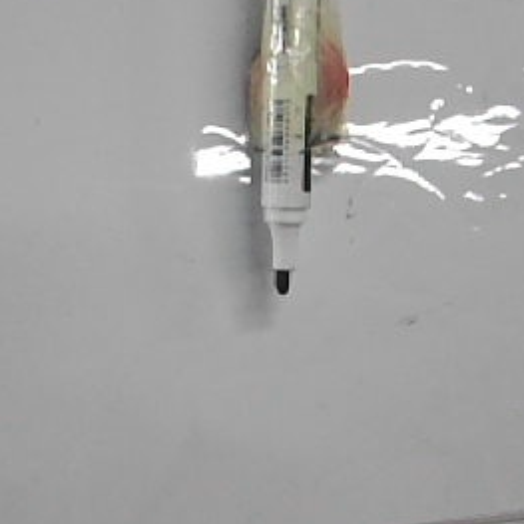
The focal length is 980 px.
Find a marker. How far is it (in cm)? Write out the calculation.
Position in the image: (291, 156)
Endpoints: (264, 99), (312, 100)
Apparent size = sqrt((312 - 264)^2 + (100 - 99)^2) = 48 px
Actual size ≈ 1.4 cm
Distance = focal length * actual size / apparent size = 980 * 1.4 / 48 = 28.6 cm
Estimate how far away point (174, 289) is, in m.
0.31
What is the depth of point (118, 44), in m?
0.30
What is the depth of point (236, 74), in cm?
30.0
